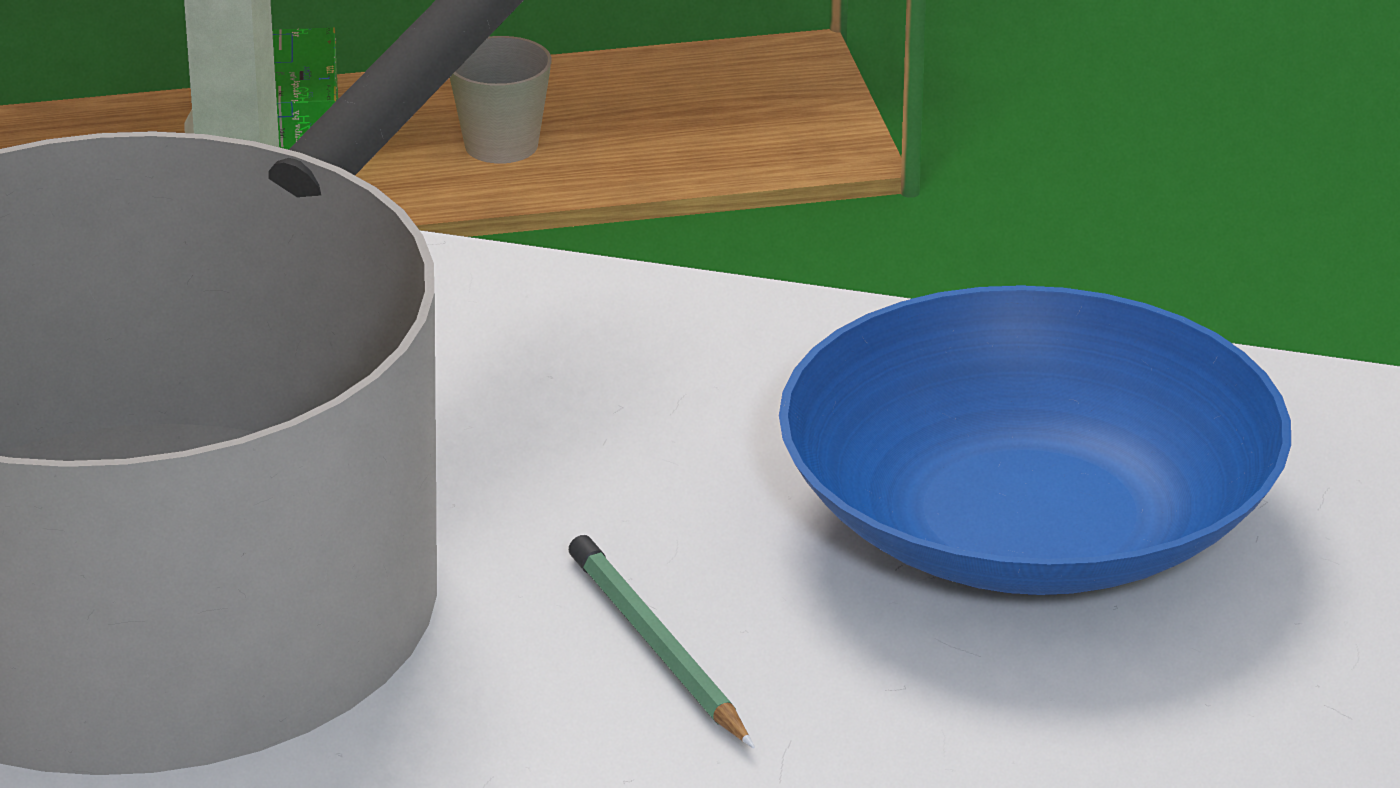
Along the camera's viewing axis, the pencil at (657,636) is 4 feet out.
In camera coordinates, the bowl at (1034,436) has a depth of 5 feet.
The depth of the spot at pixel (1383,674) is 4 feet.
